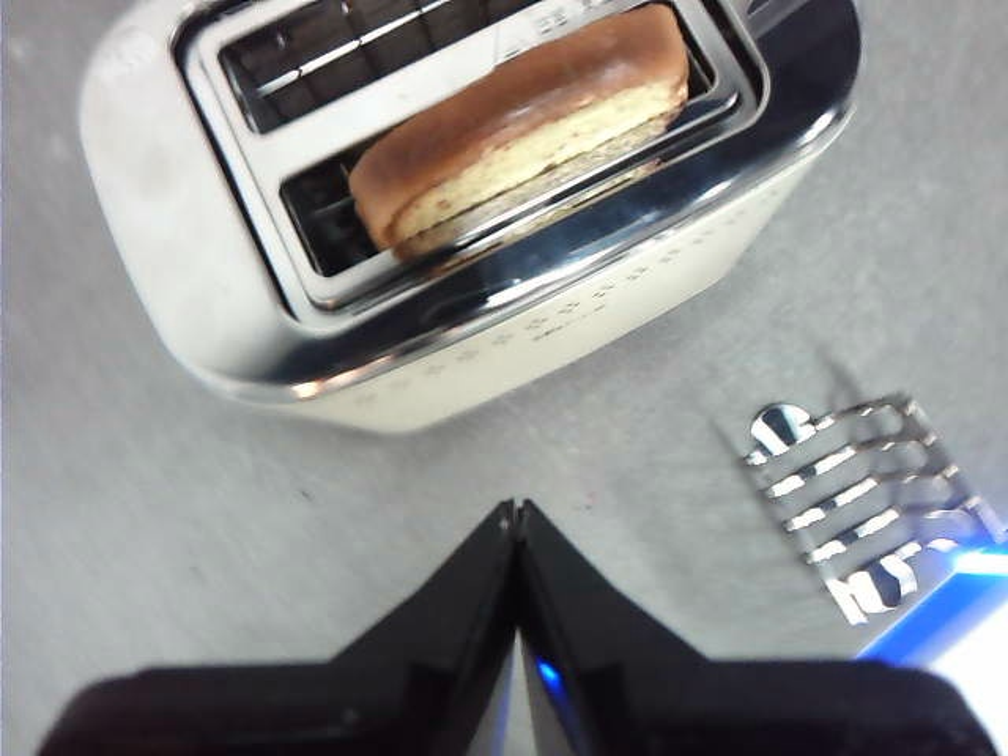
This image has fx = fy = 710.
**Relative position in the image: is the toaster right or left of the bread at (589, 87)?**
Left

**Does the bread measure under 0.06 meters across?**
Yes

